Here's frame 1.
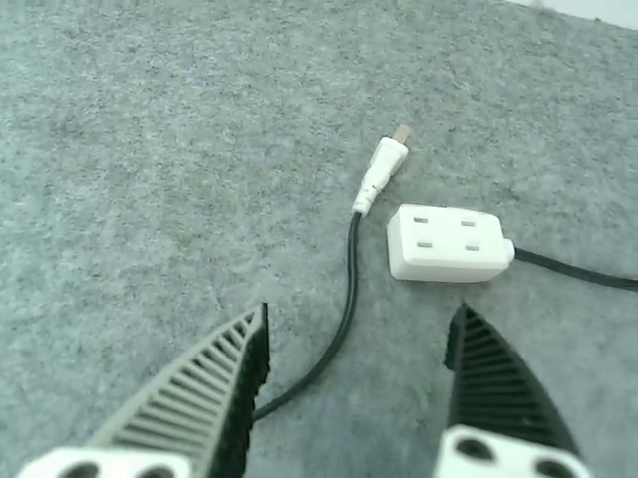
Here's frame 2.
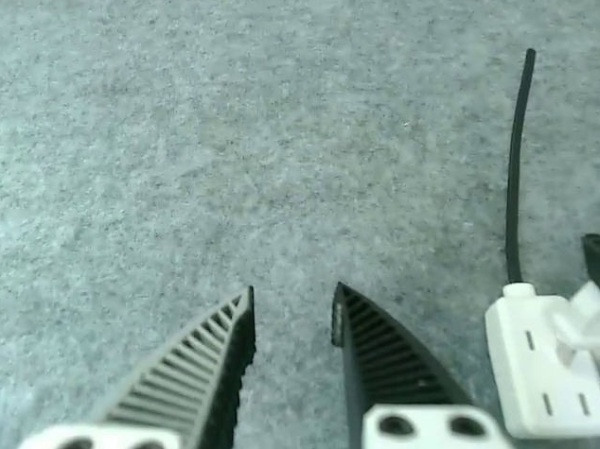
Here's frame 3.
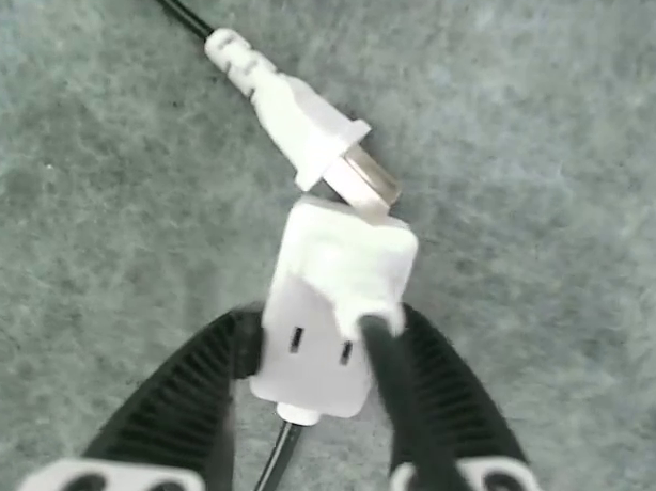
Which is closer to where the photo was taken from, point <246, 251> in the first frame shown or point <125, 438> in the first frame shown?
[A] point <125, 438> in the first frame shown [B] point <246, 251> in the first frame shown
A
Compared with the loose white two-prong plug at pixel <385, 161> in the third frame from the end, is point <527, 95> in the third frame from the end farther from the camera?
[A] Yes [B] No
A
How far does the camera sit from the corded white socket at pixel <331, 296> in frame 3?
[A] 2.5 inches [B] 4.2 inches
B
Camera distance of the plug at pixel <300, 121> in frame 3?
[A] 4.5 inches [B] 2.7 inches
A
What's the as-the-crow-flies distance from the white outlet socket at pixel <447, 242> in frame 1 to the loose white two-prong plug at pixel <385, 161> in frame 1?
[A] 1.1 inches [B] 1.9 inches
B
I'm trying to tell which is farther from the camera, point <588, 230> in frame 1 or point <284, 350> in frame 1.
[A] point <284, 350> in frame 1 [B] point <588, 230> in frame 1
B
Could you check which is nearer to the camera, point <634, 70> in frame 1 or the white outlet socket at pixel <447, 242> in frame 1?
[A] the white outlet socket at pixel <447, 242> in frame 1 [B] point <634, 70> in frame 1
A
